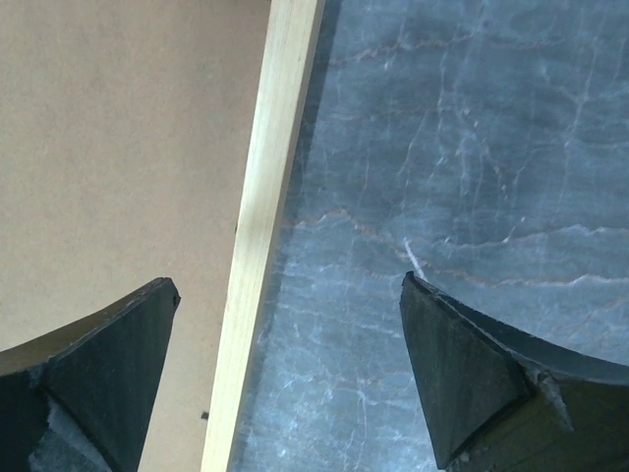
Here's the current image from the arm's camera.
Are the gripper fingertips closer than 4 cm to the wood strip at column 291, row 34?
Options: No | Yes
No
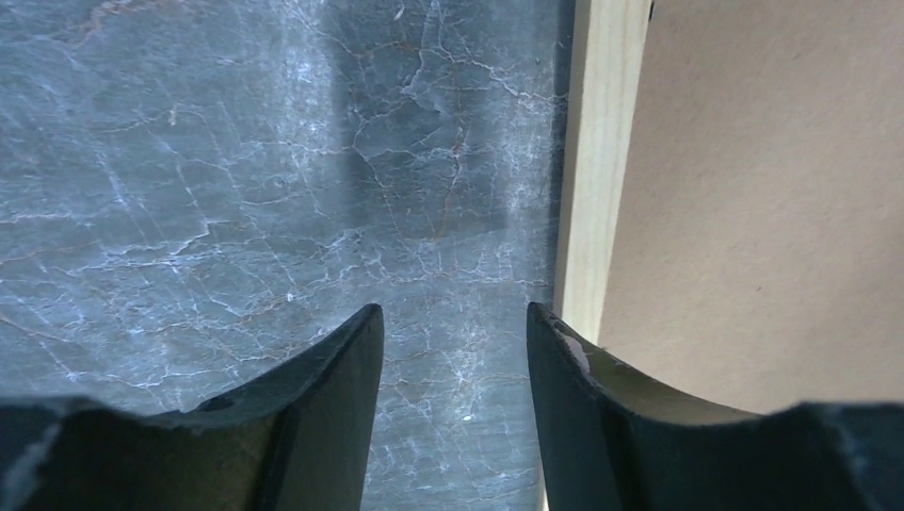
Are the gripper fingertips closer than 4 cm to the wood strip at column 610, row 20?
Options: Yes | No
No
